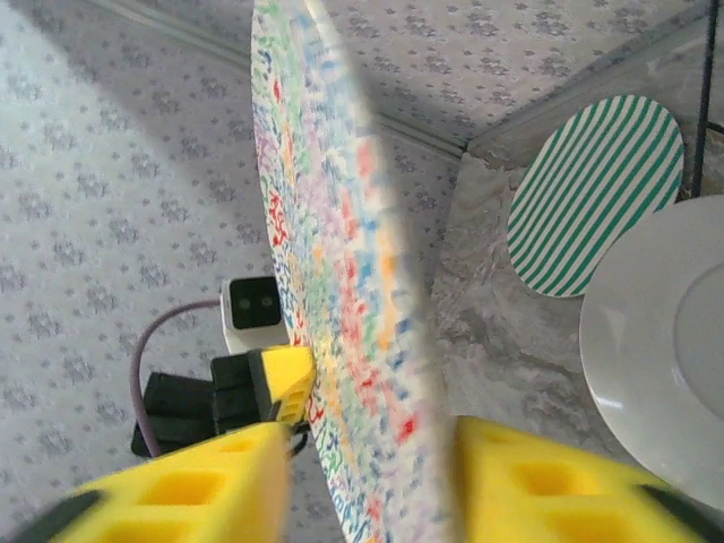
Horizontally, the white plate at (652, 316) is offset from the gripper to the right.
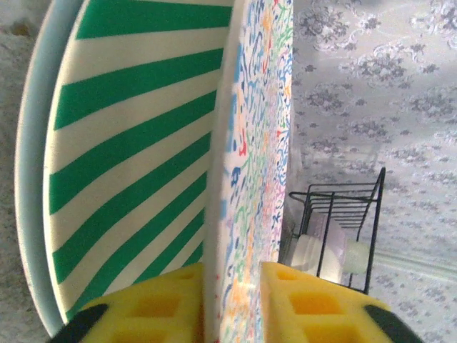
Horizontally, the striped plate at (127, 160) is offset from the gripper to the left.
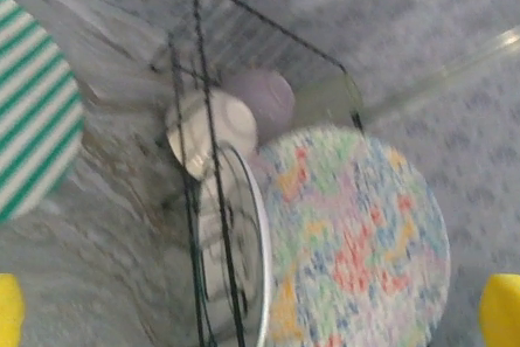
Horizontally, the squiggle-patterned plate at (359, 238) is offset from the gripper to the right.
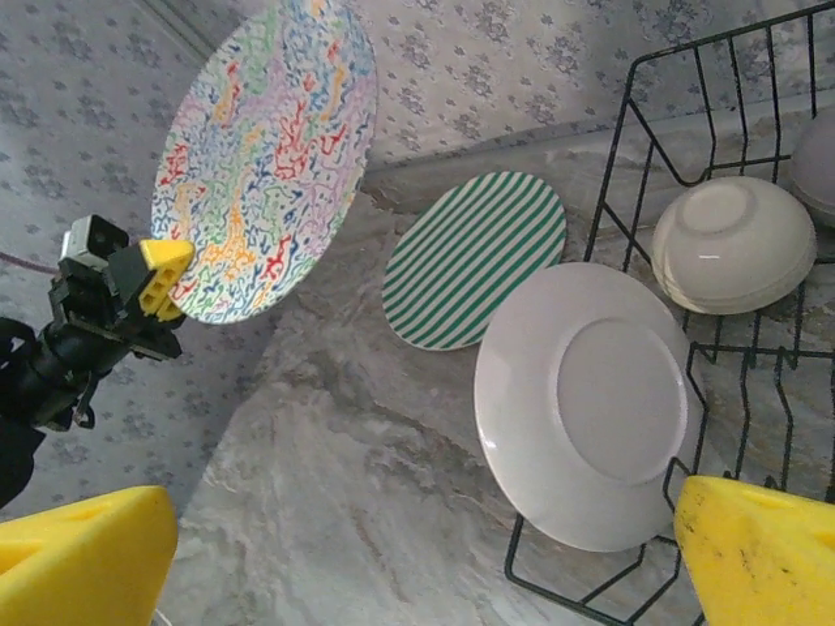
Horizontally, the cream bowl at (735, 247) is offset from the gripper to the right.
